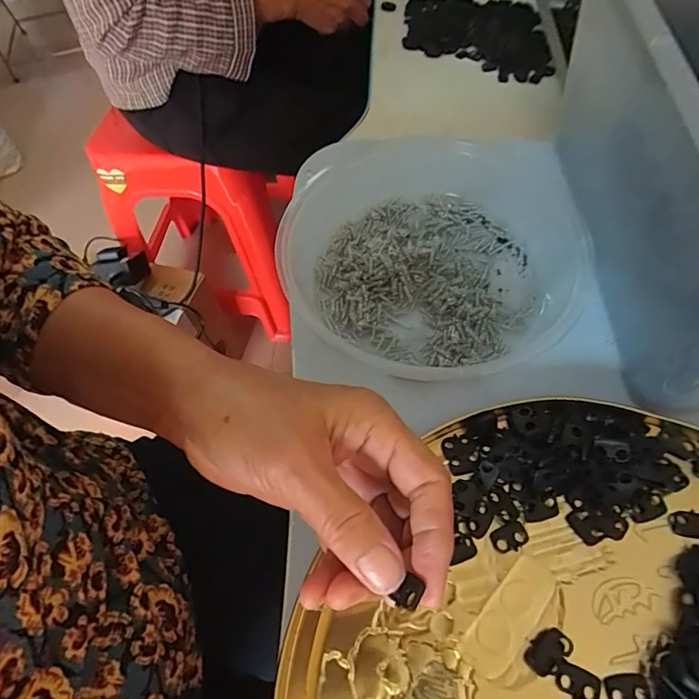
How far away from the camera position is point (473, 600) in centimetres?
23.3

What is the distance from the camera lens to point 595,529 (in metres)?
0.247

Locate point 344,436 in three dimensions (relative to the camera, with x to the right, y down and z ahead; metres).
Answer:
(-0.002, 0.037, 0.200)

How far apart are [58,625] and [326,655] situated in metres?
0.128

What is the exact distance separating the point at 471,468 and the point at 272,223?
2.494 feet

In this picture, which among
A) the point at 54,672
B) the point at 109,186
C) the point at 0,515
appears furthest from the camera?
the point at 109,186

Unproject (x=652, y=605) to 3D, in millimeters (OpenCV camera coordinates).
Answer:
(147, 124, 229)

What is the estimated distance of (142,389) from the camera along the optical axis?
0.768ft

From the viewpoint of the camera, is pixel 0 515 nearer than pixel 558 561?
Yes

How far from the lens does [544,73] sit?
1.835 ft

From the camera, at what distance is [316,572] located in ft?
0.647

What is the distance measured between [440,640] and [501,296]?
0.208 meters

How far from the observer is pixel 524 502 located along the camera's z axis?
0.254 m

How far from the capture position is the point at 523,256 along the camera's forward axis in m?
0.335

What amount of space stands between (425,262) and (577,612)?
0.220 m

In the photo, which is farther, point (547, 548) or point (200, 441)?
point (547, 548)

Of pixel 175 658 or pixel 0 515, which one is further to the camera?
pixel 175 658

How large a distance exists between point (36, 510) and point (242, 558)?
40.8cm

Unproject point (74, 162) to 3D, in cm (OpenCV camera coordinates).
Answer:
(-119.8, -81.6, 205.3)

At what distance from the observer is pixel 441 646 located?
224 mm

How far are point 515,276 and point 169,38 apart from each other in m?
0.531

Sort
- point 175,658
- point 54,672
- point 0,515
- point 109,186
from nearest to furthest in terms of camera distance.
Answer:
point 0,515
point 54,672
point 175,658
point 109,186

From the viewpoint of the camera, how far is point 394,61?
67.8cm
